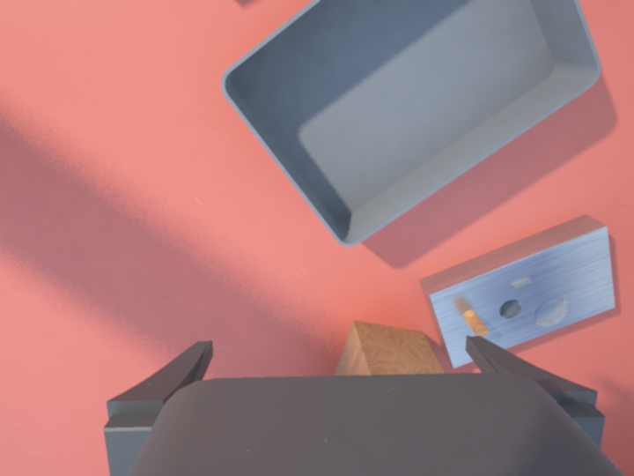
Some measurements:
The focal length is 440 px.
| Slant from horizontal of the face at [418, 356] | 90° |
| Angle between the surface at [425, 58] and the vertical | 90° |
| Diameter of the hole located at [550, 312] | 26 millimeters |
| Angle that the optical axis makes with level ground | 64° |
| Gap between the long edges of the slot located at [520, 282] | 7 millimeters |
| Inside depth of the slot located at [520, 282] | 4 millimeters |
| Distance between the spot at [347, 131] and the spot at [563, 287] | 195 millimeters |
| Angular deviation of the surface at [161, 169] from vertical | 90° |
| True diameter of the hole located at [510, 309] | 17 millimeters |
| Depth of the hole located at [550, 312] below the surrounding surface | 5 millimeters |
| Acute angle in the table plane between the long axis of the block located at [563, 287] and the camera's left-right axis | 22° |
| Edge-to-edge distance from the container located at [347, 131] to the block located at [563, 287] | 75 millimeters |
